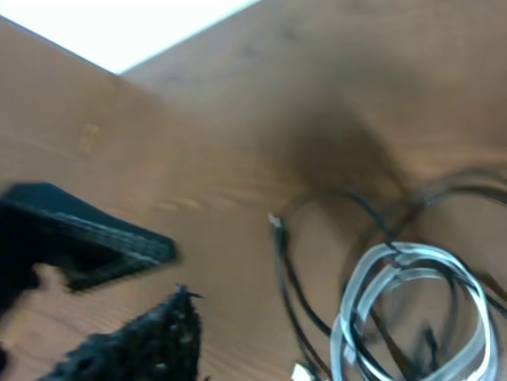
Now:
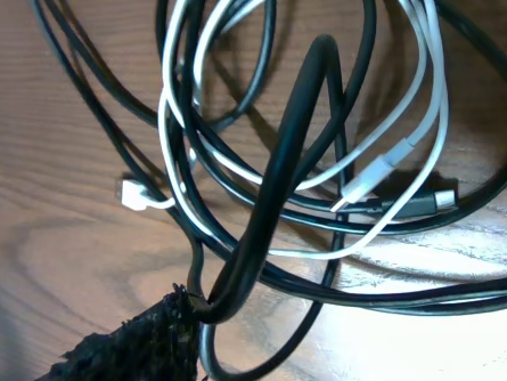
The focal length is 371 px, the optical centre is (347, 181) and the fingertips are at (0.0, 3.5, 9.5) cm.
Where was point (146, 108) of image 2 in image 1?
[322, 323]
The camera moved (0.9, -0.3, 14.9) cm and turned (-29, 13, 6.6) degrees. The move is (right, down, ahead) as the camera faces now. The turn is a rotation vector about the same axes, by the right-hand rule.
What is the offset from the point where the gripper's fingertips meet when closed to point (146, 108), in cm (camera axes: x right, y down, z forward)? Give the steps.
In image 1: (322, 323)
Lens distortion: small
With the camera's turn undone = (322, 323) rotated by (29, -13, -6.6) degrees = (243, 136)
Disparity in x = 243 - 146 = 97 px
Pixels from centre = 243 - 347 = -104 px
Depth = (focal length * move right - pixels from centre * move ahead) / disparity = (371 * 0.9 - (-104) * 14.9) / 97 = (333.9 - (-1549.6)) / 97 = 1883.5 / 97 = 19.4 cm
Right of the camera = (x - centre x) * depth / focal length = (146 - 347) * 19.4 / 371 = -10.5 cm
Down from the camera = (y - centre y) * depth / focal length = (108 - 181) * 19.4 / 371 = -3.8 cm
From the fingertips = (right, down, depth) - fingertips = (-10.5, -3.8, 19.4) - (0.0, 3.5, 9.5) = (-10.5, -7.3, 9.9) cm
If I closed now, would that point be between the fingertips? no
